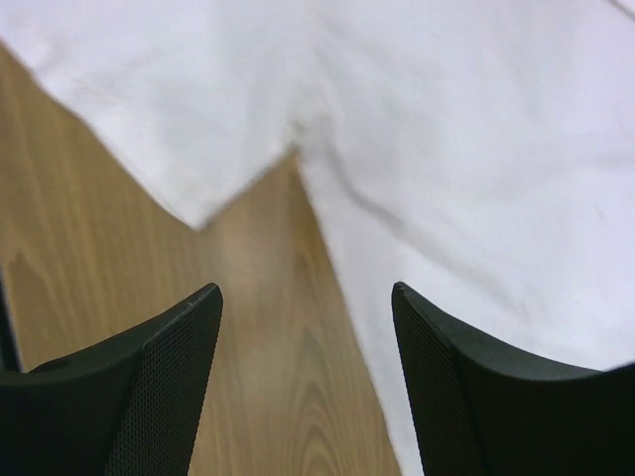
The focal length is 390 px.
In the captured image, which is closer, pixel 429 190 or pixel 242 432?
pixel 429 190

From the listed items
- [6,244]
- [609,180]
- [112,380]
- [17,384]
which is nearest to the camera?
[17,384]

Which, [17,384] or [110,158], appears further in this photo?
[110,158]

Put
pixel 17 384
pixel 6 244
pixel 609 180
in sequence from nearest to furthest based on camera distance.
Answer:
pixel 17 384
pixel 609 180
pixel 6 244

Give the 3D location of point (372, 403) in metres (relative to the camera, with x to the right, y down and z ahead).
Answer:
(0.032, 0.099, 0.236)

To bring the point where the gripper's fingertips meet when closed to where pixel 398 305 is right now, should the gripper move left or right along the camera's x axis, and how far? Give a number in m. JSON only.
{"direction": "right", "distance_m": 0.034}

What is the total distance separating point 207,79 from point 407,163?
0.11 m

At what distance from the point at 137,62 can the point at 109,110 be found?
0.099ft

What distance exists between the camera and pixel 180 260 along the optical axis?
226 mm

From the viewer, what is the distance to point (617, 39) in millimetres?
186

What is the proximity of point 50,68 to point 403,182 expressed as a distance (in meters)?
0.20

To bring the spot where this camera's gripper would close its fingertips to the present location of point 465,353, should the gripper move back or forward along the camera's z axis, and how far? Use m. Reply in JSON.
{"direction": "back", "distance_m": 0.068}

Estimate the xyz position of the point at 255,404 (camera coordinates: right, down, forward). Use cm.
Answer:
(-4.0, 10.2, 24.1)

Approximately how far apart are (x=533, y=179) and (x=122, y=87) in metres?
0.22

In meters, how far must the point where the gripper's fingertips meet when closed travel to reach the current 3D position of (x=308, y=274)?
0.07

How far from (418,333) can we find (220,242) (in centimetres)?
14.3

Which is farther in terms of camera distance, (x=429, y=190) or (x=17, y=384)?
(x=429, y=190)

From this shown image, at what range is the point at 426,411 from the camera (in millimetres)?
101

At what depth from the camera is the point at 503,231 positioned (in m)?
0.21

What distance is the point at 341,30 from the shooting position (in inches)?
7.63

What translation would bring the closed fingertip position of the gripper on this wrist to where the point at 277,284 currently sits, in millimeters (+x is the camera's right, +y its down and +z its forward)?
(-19, 6, 75)

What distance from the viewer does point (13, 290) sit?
0.24 meters

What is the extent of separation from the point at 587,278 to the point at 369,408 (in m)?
0.14

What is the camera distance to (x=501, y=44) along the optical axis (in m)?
0.19

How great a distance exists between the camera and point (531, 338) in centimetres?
22.0

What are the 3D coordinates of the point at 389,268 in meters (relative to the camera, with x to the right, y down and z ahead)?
(0.039, 0.016, 0.218)

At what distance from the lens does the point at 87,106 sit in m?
0.21
